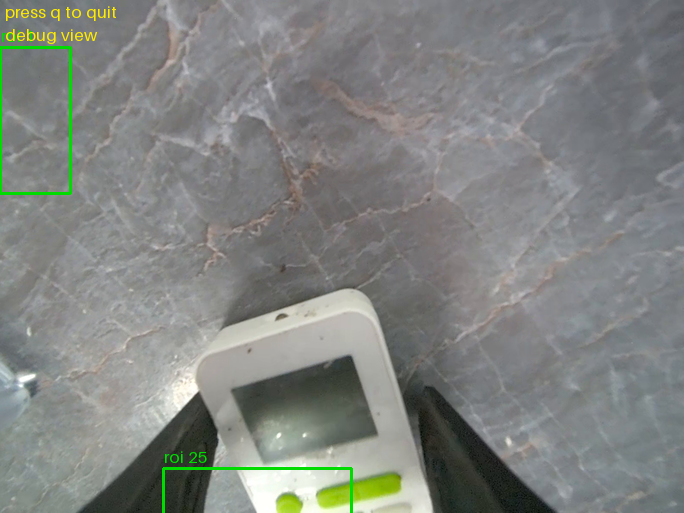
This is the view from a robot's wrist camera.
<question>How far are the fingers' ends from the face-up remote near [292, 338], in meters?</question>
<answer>0.036 meters</answer>
